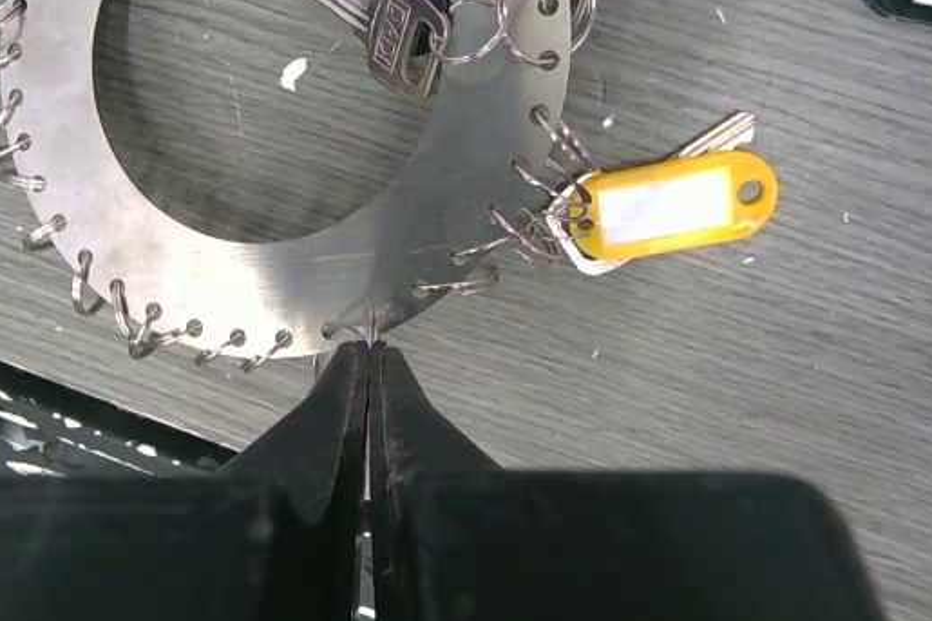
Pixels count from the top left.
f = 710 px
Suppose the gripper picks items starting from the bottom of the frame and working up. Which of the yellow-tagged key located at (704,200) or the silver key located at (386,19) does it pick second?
The silver key
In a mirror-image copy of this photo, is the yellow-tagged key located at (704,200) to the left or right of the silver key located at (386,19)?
Left
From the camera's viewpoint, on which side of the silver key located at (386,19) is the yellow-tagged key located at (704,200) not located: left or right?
Left
